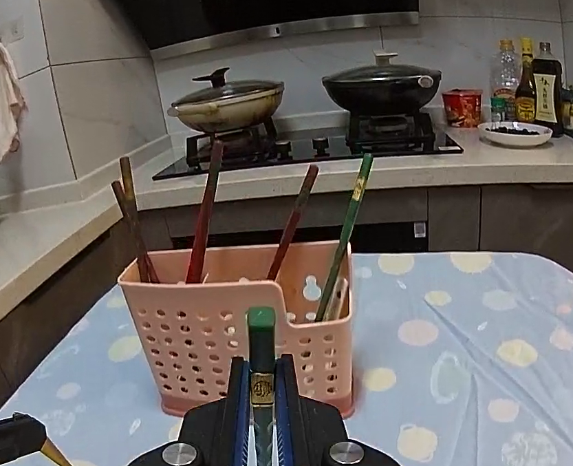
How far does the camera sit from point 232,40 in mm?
1304

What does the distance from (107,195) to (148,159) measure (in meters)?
0.366

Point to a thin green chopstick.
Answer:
(262, 347)

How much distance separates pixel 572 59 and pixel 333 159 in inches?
38.34

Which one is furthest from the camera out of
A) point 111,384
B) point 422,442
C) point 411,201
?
point 411,201

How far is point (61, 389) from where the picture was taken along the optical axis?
41.6cm

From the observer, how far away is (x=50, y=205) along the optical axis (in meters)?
1.012

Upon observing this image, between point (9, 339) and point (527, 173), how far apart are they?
1.038 meters

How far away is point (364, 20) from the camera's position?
121.6 cm

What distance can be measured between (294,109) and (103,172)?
2.198 feet

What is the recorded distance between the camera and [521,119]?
1.110m

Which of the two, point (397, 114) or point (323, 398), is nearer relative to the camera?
point (323, 398)

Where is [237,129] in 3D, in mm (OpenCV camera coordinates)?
(-133, -288, 1160)

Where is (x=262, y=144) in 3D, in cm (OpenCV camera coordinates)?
(-6.5, -24.6, 117.3)

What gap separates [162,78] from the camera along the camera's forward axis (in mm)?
1431

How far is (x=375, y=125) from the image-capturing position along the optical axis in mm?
1081

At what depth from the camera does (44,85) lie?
89.1cm

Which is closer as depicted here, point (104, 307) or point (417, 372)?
point (417, 372)
